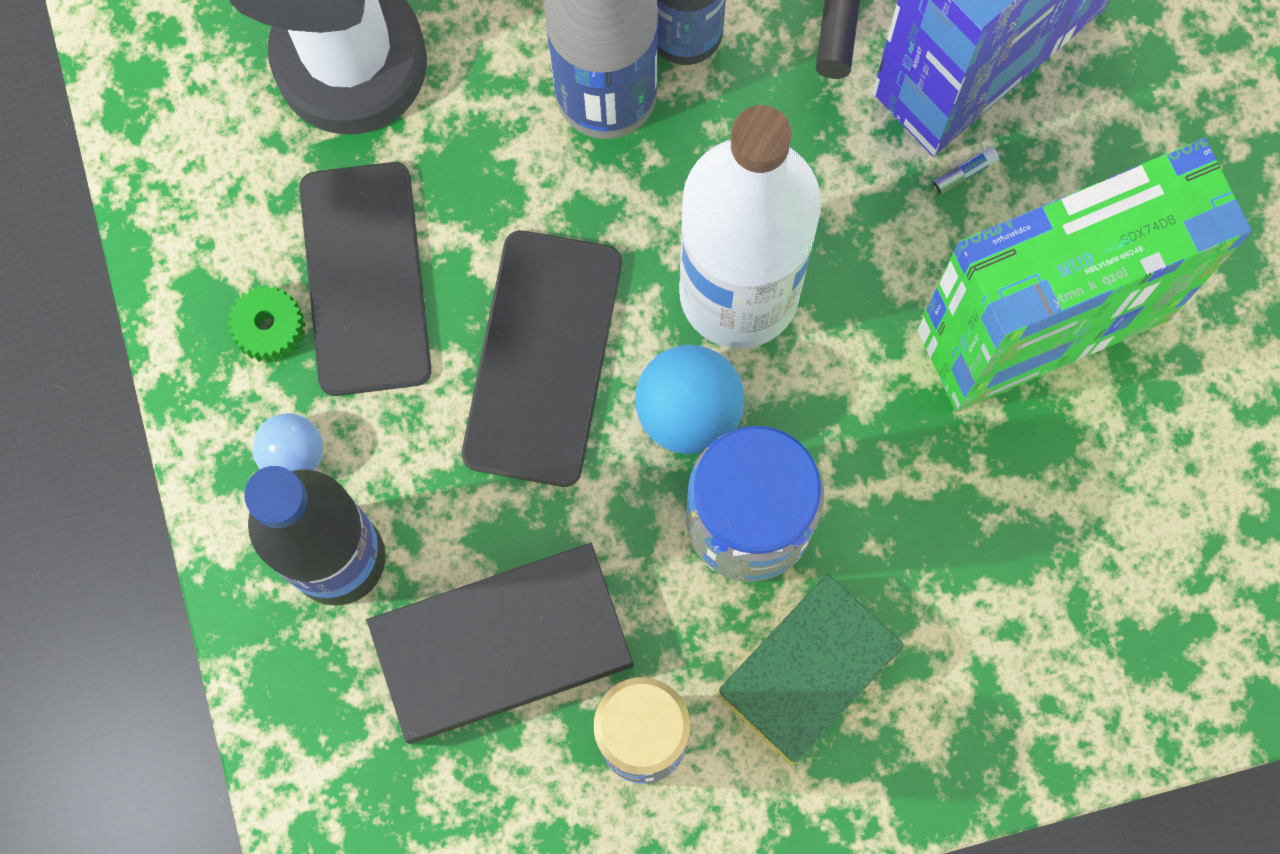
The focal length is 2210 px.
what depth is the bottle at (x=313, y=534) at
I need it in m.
1.19
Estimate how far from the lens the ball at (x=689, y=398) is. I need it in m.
1.32
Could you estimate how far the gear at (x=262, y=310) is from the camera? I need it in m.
1.38
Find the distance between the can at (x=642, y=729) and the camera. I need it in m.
1.21
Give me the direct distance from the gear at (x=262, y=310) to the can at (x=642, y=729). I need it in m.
0.37
